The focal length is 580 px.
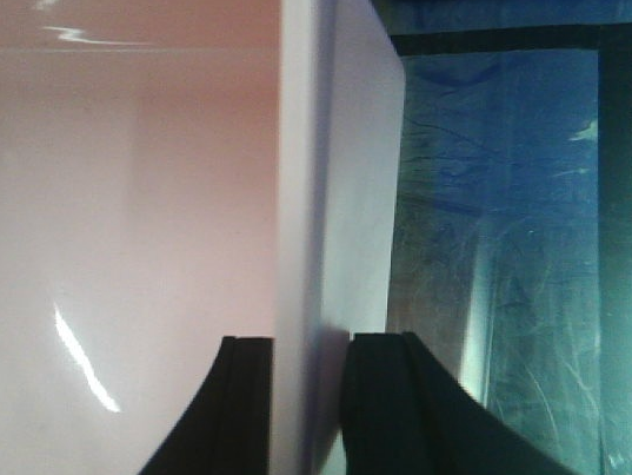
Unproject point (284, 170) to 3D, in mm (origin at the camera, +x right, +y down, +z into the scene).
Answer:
(-4, -9, 78)

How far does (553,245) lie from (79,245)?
20.8 cm

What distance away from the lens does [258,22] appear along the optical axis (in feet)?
0.582

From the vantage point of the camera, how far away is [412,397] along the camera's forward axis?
3.60 inches

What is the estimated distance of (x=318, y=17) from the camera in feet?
0.256

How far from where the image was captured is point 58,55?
0.666 feet

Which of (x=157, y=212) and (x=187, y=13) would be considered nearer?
(x=187, y=13)

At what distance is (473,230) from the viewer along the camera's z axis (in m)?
0.292

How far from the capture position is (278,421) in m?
0.078

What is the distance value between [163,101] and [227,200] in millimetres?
40

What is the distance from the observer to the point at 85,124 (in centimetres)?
20.2

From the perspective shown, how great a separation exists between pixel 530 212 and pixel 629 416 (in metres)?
0.099

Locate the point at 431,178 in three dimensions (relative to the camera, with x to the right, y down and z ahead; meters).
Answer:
(0.062, -0.031, 0.311)

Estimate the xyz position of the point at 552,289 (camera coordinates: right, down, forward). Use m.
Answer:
(0.108, 0.024, 0.269)

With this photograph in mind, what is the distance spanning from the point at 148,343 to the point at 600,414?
183mm

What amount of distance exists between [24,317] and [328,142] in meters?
0.167

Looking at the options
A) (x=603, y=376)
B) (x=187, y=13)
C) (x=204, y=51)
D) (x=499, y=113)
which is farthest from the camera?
(x=499, y=113)

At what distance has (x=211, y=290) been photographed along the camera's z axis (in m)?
0.197

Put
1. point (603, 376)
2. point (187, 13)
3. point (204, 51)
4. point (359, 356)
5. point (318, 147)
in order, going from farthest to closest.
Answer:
point (603, 376) → point (204, 51) → point (187, 13) → point (359, 356) → point (318, 147)

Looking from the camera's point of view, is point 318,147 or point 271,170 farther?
point 271,170

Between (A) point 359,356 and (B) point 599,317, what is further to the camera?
(B) point 599,317

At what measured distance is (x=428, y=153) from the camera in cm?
31.7

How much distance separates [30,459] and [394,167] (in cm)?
16.6
